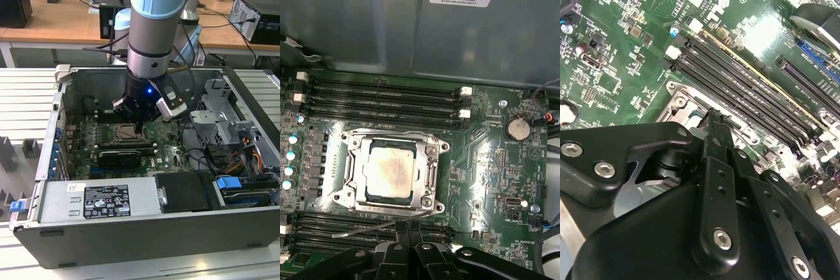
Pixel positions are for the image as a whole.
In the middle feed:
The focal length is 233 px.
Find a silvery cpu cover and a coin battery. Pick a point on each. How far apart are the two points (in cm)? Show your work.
Silvery cpu cover: pixel (427, 170), depth ~ 20.7 cm
Coin battery: pixel (518, 128), depth ~ 21.0 cm
Gap in the image plane ~ 9.1 cm
Depth gap = 21.0 - 20.7 = 0.3 cm
Distance = sqrt(gap in the image plane**2 + depth gap**2) = sqrt(9.1**2 + 0.3**2) = 9.1 cm
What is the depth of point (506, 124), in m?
0.214
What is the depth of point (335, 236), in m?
0.207
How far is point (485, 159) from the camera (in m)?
0.214
